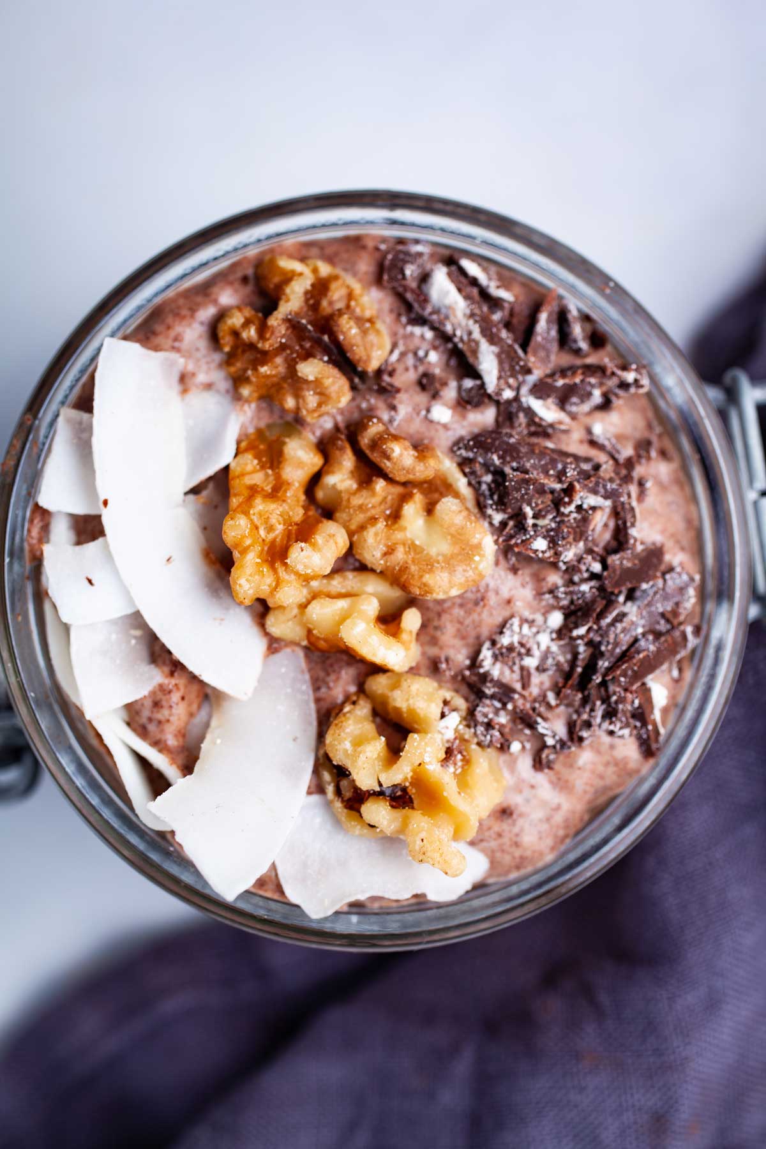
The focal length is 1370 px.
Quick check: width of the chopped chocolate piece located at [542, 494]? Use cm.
Maybe 1.4 cm.
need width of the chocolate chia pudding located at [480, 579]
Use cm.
Somewhere near 8.5 cm.
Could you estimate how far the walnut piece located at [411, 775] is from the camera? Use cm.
Depth: 16.9 cm.
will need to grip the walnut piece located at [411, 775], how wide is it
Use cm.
The walnut piece located at [411, 775]: about 2.0 cm.
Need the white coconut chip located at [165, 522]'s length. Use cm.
My estimate is 4.7 cm.
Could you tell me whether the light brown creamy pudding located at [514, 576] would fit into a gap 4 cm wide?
no
